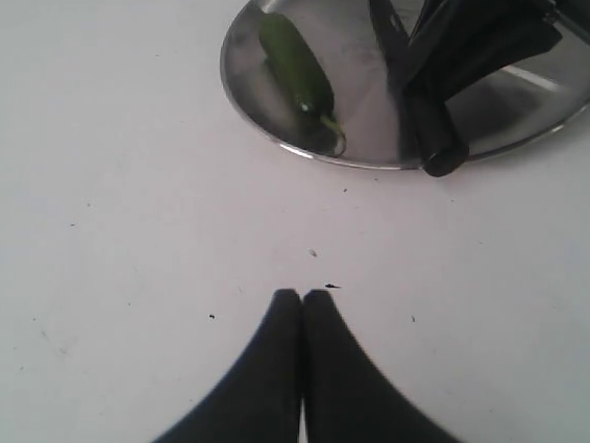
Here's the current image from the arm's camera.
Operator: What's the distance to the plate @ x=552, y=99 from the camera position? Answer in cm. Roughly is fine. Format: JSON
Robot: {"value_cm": 30}
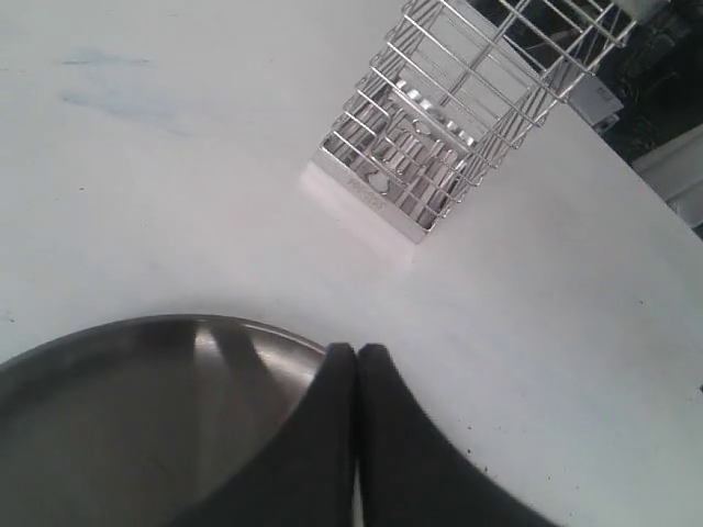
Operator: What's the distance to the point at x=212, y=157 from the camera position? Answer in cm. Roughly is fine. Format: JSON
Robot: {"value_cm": 34}
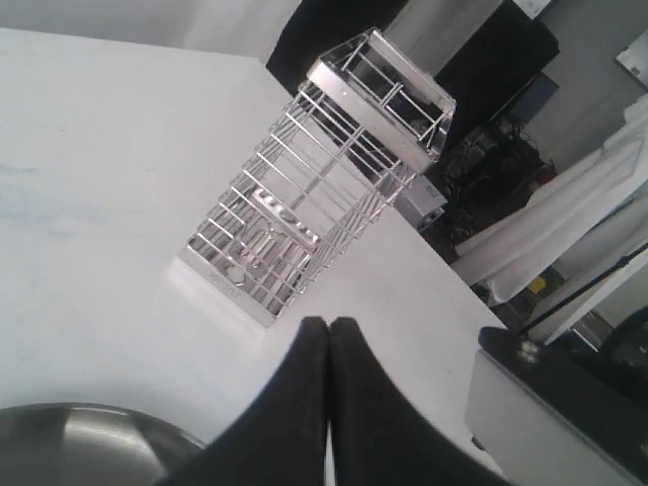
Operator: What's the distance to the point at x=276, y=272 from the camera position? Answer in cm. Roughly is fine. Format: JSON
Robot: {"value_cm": 48}
